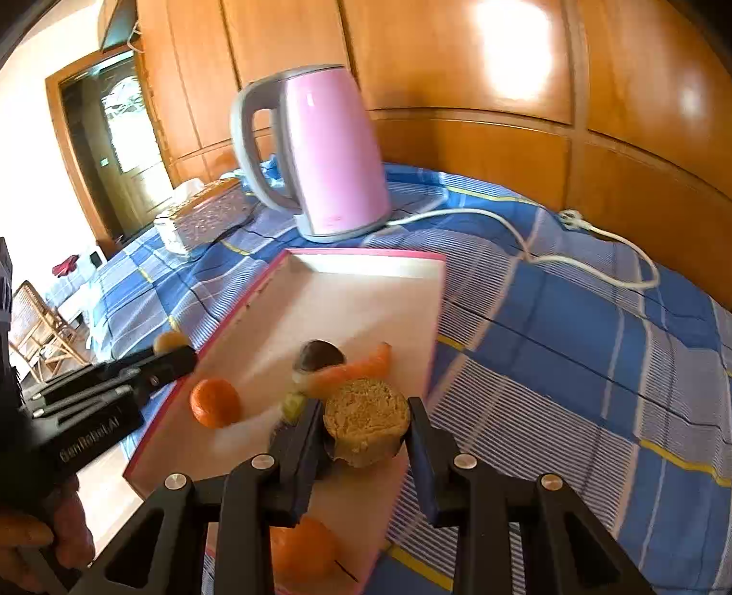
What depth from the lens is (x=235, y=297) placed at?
0.328m

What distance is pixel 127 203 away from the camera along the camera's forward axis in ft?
9.352

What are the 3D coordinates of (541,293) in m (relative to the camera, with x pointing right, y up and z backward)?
(0.178, 0.007, -0.263)

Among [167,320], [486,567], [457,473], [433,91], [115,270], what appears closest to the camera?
[486,567]

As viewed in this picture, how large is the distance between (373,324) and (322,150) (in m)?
0.222

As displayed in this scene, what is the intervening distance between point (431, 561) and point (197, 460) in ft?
0.595

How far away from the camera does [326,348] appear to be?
0.679ft

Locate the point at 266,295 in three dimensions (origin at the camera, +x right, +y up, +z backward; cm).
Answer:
(-10.9, 0.3, -31.1)

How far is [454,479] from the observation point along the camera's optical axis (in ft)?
0.224

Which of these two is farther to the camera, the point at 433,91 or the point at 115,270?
the point at 115,270

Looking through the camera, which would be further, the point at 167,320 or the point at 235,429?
the point at 167,320

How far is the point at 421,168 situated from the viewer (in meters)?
0.497

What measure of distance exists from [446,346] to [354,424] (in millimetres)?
158

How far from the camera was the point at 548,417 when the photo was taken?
0.176 metres

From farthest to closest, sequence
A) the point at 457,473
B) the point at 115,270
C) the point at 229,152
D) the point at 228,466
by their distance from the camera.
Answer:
the point at 229,152 → the point at 115,270 → the point at 228,466 → the point at 457,473

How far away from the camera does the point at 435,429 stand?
0.299 ft

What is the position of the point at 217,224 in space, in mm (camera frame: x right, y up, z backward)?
(-276, 143, -493)

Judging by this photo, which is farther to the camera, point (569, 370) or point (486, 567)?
point (569, 370)

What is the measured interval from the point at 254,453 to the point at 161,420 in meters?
0.086

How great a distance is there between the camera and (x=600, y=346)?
0.213m

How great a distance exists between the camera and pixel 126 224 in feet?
9.669

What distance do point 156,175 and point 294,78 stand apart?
162.47 inches

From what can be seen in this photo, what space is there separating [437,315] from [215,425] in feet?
0.621
